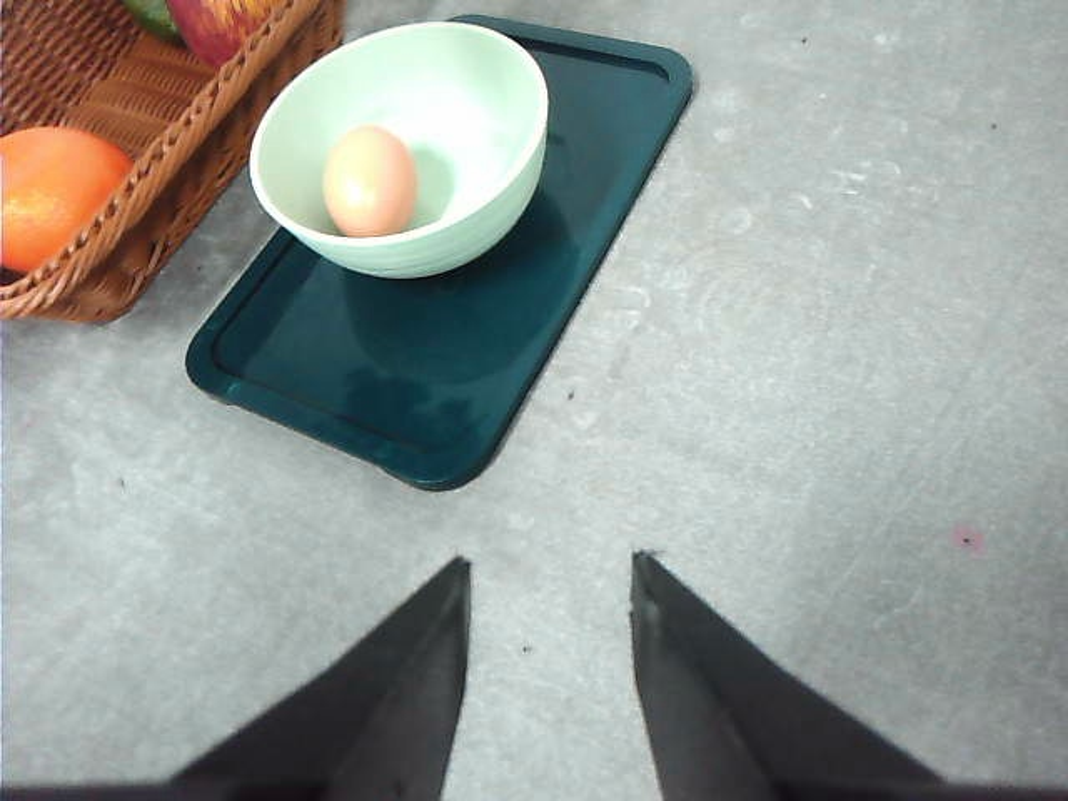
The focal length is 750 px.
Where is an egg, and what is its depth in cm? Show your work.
Position in the image: (369, 182)
Opposite edges: (322, 181), (418, 181)
Size in the image = 418 − 322 = 96 px
True size ≈ 4.3 cm
Depth = focal length × true size / size in the image = 750 × 4.3 / 96 = 33.6 cm
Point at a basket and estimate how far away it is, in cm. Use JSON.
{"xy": [100, 100], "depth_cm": 46.7}
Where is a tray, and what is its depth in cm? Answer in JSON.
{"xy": [503, 319], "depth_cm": 34.3}
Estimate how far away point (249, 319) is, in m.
0.366
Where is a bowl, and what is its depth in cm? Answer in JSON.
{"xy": [453, 117], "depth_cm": 37.6}
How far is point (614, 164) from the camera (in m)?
0.376
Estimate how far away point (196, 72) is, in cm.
46.6
